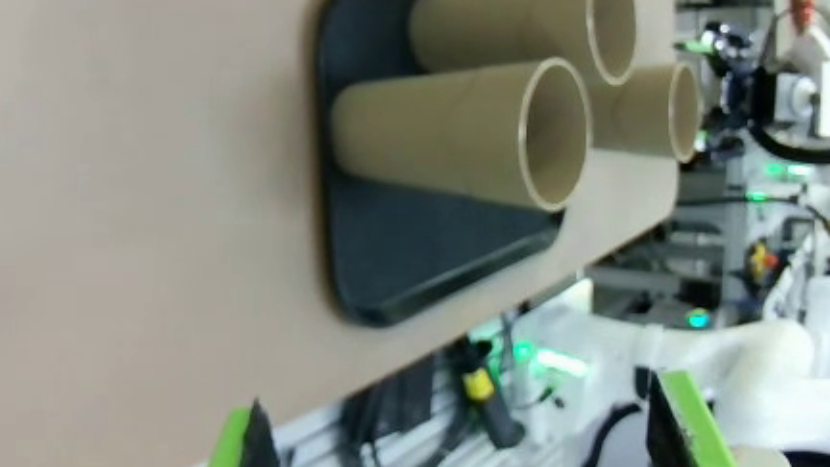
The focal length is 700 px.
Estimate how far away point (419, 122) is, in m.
0.41
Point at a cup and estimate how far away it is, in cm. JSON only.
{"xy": [498, 133], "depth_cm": 37.1}
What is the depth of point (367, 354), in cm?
50.9
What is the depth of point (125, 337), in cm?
35.7
